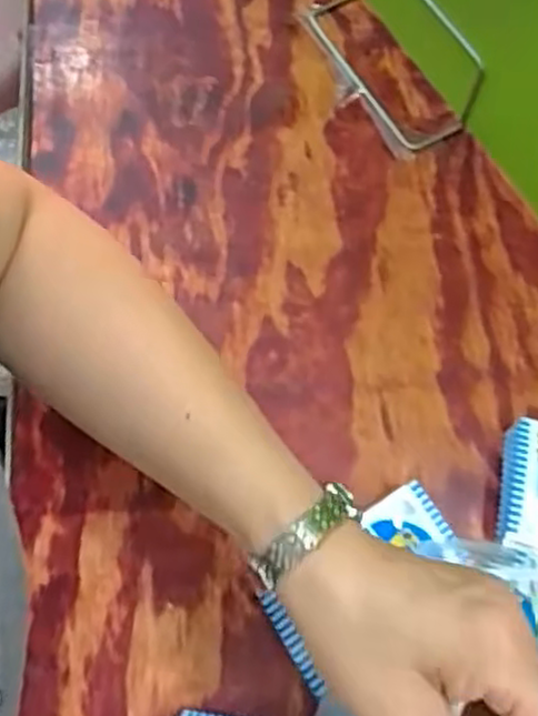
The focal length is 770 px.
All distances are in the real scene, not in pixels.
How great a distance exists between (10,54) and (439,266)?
581mm

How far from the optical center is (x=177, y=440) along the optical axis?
0.34m

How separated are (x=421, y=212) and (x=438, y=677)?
32.2 cm

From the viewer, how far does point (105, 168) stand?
0.53 meters

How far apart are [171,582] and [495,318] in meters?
0.26

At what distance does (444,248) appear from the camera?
52.5 centimetres

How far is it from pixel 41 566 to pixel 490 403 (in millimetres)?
283

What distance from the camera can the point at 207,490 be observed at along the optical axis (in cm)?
33.7

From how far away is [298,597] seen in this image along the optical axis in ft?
1.02

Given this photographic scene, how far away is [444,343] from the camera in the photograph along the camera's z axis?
50.5 centimetres

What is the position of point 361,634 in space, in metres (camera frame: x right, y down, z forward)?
(0.032, 0.092, 0.297)

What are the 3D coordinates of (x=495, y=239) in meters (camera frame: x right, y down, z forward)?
(0.156, -0.086, 0.527)

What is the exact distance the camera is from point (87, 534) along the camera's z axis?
0.47m

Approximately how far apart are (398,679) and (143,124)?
15.76 inches

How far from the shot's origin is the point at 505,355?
19.97 inches

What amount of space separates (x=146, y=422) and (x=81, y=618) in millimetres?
168

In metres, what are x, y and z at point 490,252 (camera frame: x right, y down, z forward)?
(0.152, -0.076, 0.524)

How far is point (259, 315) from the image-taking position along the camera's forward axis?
50.5 cm
